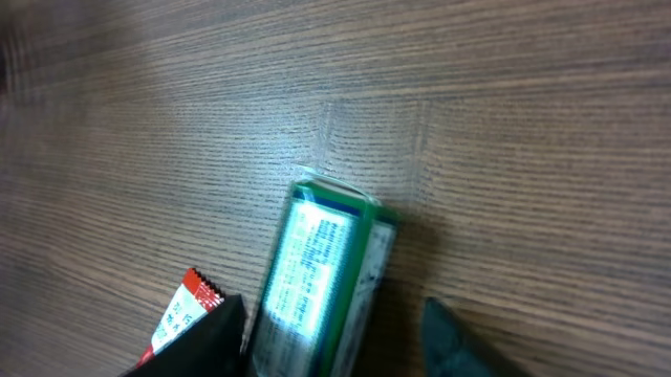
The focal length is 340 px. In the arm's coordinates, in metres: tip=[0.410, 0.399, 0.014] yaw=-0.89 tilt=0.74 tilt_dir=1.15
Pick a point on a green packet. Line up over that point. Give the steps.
Green packet: at (337, 236)
Spot straight below the gripper: (331, 312)
Gap right in the picture: about 0.007 m
Gap up in the picture: about 0.020 m
Picture right, in the arm's axes = (cos(yaw), sin(yaw)) = (cos(-0.89), sin(-0.89)) = (0.629, -0.777)
Picture up, in the arm's axes = (-sin(yaw), cos(yaw)) = (0.777, 0.629)
Move = gap right * picture right + gap up * picture up = 0.007 * (0.629, -0.777) + 0.020 * (0.777, 0.629) = (0.020, 0.007) m
Goal = tip + move = (0.410, 0.399) + (0.020, 0.007) = (0.430, 0.406) m
Distance to move = sqrt(0.020^2 + 0.007^2) = 0.021 m
Lined up to begin with (within 0.02 m)? 0.021 >= 0.02, so no
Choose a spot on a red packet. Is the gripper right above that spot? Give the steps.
Red packet: at (196, 298)
Spot straight below the gripper: (331, 312)
Gap right in the picture: about -0.067 m
Gap up in the picture: about -0.001 m
Picture right, in the arm's axes = (cos(yaw), sin(yaw)) = (cos(-0.89), sin(-0.89)) = (0.629, -0.777)
Picture up, in the arm's axes = (-sin(yaw), cos(yaw)) = (0.777, 0.629)
Move = gap right * picture right + gap up * picture up = -0.067 * (0.629, -0.777) + (-0.001) * (0.777, 0.629) = (-0.043, 0.051) m
Goal = tip + move = (0.410, 0.399) + (-0.043, 0.051) = (0.367, 0.450) m
Distance to move = sqrt((-0.043)^2 + 0.051^2) = 0.067 m
Lined up (within 0.02 m)? 0.067 >= 0.02, so no
